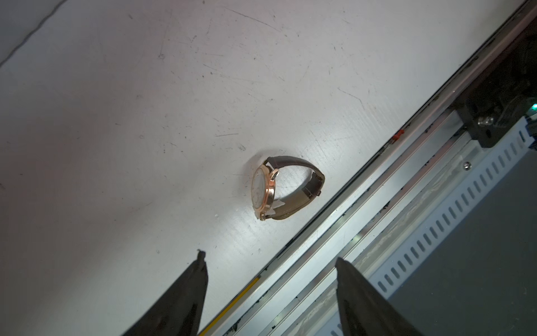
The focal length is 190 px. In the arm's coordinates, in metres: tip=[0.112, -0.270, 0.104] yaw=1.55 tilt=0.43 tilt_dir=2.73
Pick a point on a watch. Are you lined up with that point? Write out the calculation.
Watch: pixel (277, 211)
Spot straight below the gripper: (255, 217)
Offset right in the picture: about 0.021 m
Offset up in the picture: about 0.003 m
Picture right, in the arm's axes = (cos(yaw), sin(yaw)) = (cos(1.55), sin(1.55)) = (0.021, 1.000)
Picture up, in the arm's axes = (-sin(yaw), cos(yaw)) = (-1.000, 0.021)
Move = offset right * picture right + offset up * picture up = 0.021 * (0.021, 1.000) + 0.003 * (-1.000, 0.021) = (-0.003, 0.021) m
Goal = tip + move = (0.112, -0.270) + (-0.003, 0.021) = (0.109, -0.249) m
Distance to move = sqrt((-0.003)^2 + 0.021^2) = 0.021 m
Lined up (within 0.02 m)? 0.021 >= 0.02, so no
